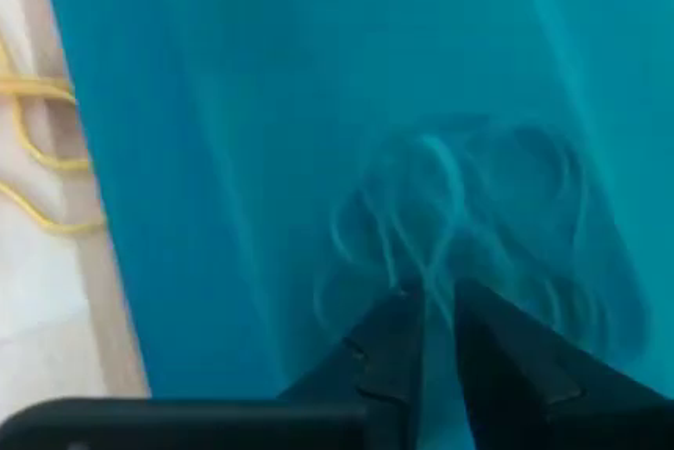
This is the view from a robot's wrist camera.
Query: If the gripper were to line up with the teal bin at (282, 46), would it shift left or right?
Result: Left.
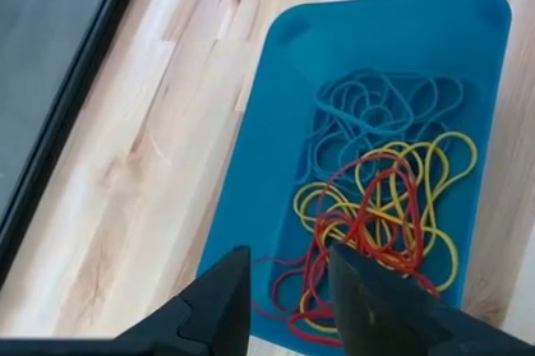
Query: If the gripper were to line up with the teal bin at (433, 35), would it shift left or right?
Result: Right.
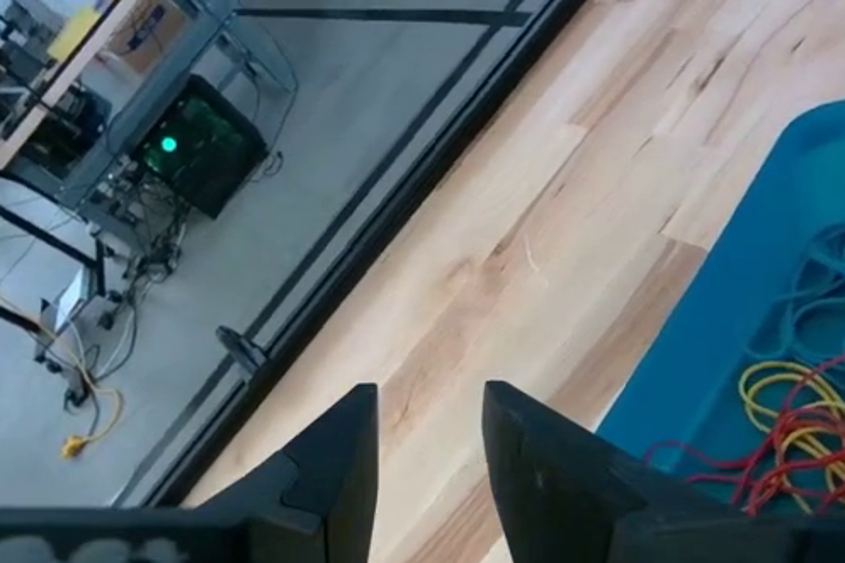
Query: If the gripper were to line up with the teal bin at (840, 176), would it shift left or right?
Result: Right.
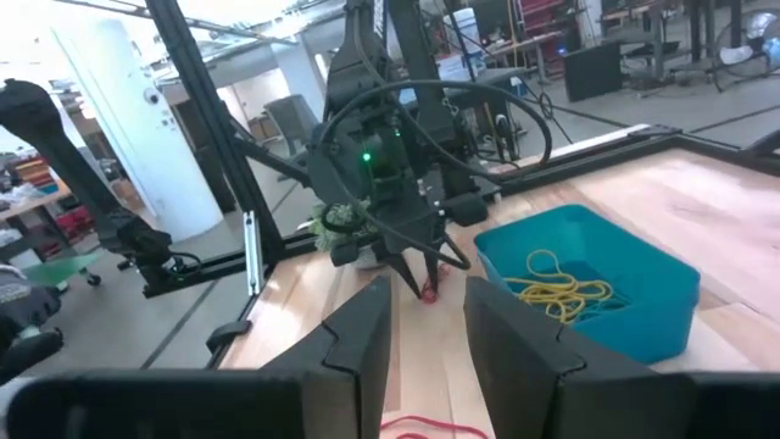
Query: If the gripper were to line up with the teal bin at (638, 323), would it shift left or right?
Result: Right.
